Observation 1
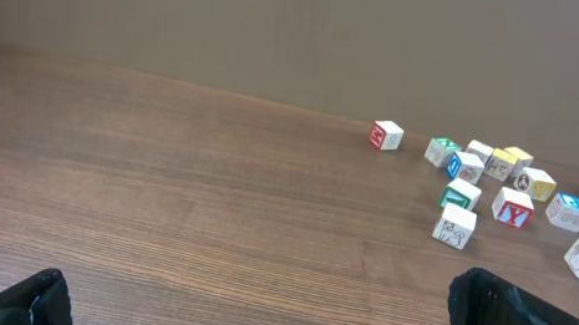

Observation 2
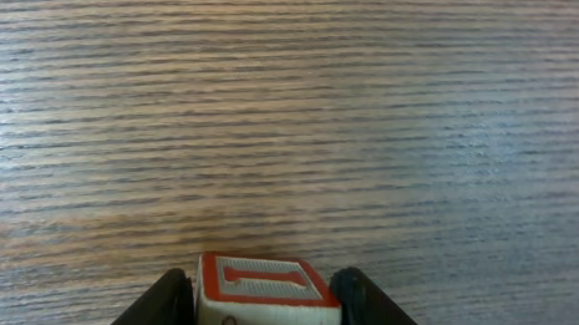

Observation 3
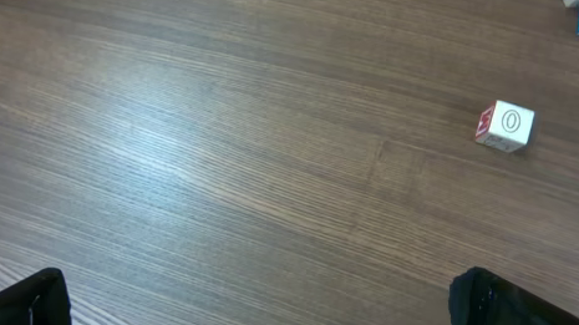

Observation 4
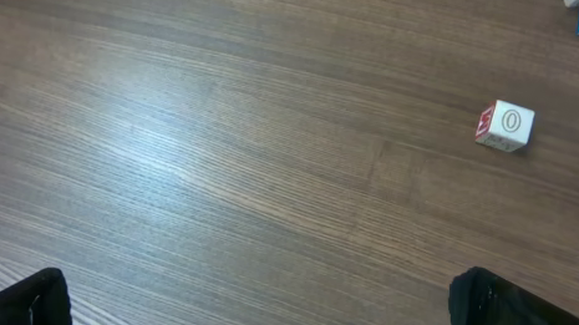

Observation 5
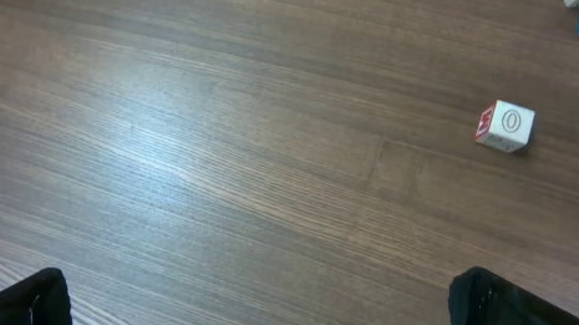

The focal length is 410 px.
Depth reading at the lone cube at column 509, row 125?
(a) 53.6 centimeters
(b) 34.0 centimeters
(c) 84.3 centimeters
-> b
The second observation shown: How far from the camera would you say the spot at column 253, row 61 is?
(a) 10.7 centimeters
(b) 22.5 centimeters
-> a
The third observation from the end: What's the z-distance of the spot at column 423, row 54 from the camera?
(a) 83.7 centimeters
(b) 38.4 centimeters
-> b
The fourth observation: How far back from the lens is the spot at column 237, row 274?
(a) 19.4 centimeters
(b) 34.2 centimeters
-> b
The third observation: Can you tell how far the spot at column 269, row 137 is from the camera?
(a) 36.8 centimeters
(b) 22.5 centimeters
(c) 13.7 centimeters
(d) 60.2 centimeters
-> a
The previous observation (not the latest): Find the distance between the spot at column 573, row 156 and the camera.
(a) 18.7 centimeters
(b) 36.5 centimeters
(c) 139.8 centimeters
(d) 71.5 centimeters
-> b
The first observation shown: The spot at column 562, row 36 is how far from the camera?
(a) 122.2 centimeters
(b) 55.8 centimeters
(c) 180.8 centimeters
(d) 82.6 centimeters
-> b
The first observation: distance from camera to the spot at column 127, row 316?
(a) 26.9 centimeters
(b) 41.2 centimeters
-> a
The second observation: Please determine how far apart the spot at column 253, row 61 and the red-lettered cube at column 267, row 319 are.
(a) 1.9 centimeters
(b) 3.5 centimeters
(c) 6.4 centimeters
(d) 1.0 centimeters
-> c
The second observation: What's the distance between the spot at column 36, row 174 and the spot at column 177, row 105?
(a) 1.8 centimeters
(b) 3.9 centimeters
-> b
